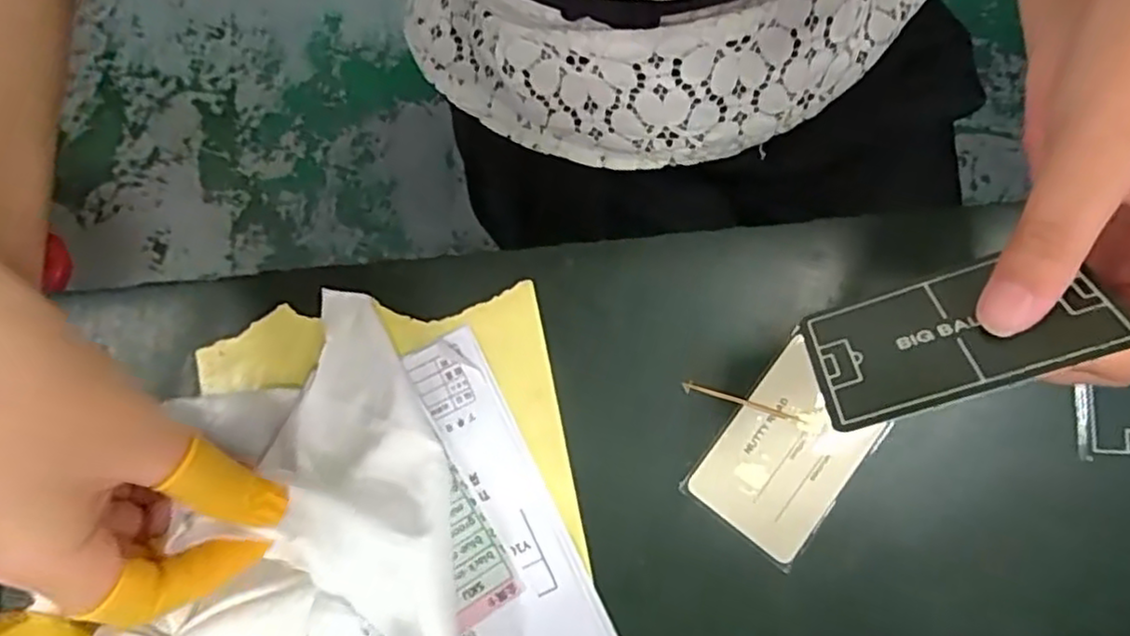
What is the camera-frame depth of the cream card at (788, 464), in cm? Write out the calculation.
Edge pixels: (804, 339), (689, 494)
True size parallel to the image plane ≈ 8.3 cm
Apparent size = √((804 − 689)² + (494 − 339)²) = 193 px
Focal length ≈ 690 px
Distance from the camera = focal length × true size / apparent size = 690 × 8.3 / 193 = 29.7 cm
